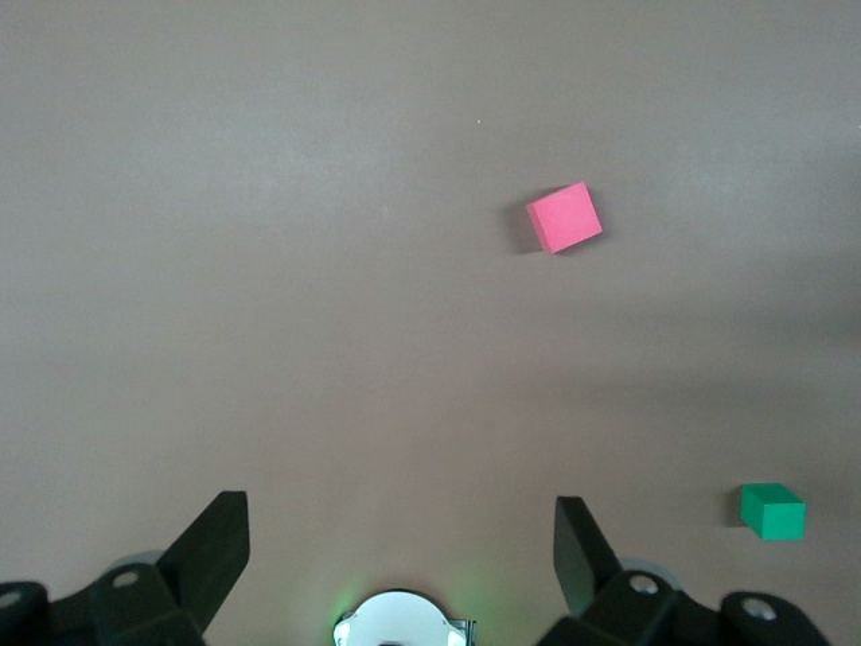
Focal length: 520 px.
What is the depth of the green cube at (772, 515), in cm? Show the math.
Physical span ≈ 7.0 cm
Edge pixels: (772, 483), (772, 540)
Span in pixels = 540 - 483 = 57 px
Depth = focal length × physical span / span in pixels = 520 × 7.0 / 57 = 63.9 cm
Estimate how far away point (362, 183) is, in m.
0.63
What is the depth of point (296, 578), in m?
0.74
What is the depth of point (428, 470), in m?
0.70
